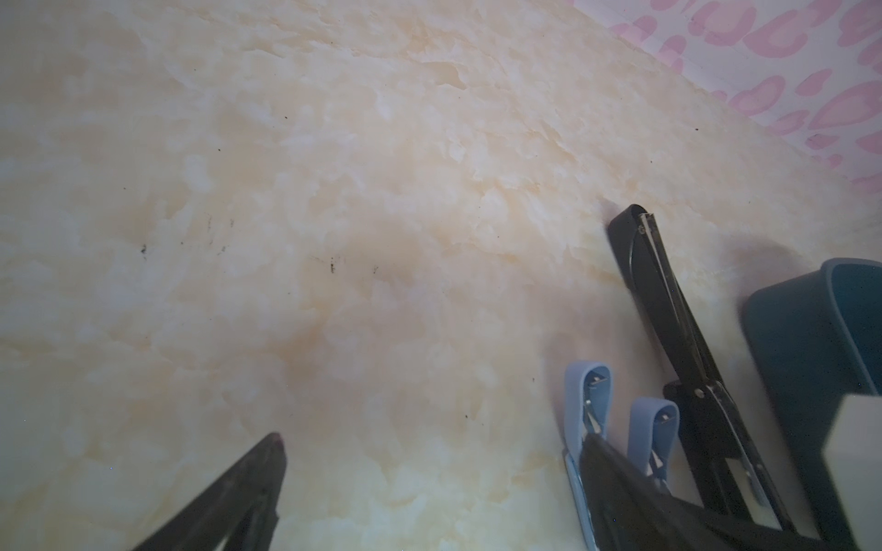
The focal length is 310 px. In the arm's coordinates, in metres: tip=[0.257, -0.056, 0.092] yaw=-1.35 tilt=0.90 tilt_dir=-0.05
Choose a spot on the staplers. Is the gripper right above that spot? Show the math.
Staplers: at (586, 396)
Spot straight below the gripper: (375, 433)
Error right in the picture ≈ 0.118 m
Error up in the picture ≈ 0.018 m
Picture right, in the arm's axes = (cos(yaw), sin(yaw)) = (cos(-1.35), sin(-1.35)) = (0.219, -0.976)
Picture up, in the arm's axes = (-sin(yaw), cos(yaw)) = (0.976, 0.219)
Move = error right × picture right + error up × picture up = 0.118 × (0.219, -0.976) + 0.018 × (0.976, 0.219) = (0.043, -0.111) m
New position = tip + move = (0.257, -0.056) + (0.043, -0.111) = (0.300, -0.167) m
Distance to move = √(0.043² + (-0.111)²) = 0.119 m
Lined up (within 0.02 m)? 0.119 ≥ 0.02, so no
